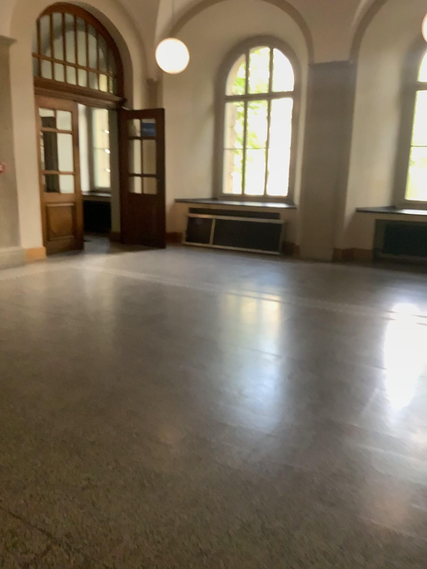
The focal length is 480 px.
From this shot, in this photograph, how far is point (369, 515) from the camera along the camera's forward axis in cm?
211

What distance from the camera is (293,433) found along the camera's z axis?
2764mm

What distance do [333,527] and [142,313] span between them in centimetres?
316

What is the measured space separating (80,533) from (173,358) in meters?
1.91

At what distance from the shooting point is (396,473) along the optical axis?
2416 mm

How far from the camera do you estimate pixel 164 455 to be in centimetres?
252

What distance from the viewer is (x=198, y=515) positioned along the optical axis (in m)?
2.09

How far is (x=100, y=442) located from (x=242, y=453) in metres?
0.78

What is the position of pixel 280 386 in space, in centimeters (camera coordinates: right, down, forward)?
(48, 76, 336)

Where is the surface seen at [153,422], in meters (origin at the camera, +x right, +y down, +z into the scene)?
(-0.35, 0.86, 2.85)

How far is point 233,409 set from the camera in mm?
3035

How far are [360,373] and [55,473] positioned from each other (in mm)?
2283

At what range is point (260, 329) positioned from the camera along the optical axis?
456 centimetres

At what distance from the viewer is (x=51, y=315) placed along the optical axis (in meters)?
4.78

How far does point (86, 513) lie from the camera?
6.84ft

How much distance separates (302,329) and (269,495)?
252cm

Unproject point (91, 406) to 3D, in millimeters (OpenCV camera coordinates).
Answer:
(-764, 810, 3010)
